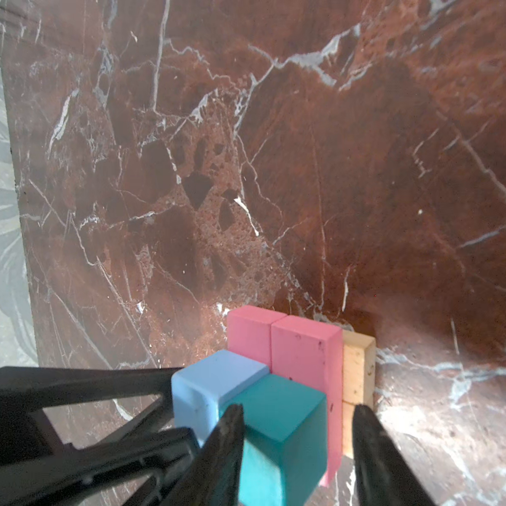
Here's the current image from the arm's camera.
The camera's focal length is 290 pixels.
> If the arm picks up the light blue block at 205,385 and sets it down on the teal cube at 284,466, is its sideways motion in the image rightward?
yes
> From the camera's view, is the claim 'the light blue block at 205,385 is not left of the teal cube at 284,466' mistaken?
yes
> With y measured downward from the top of the image, whose center has the lower y number, the teal cube at 284,466 or the light blue block at 205,385?
the light blue block
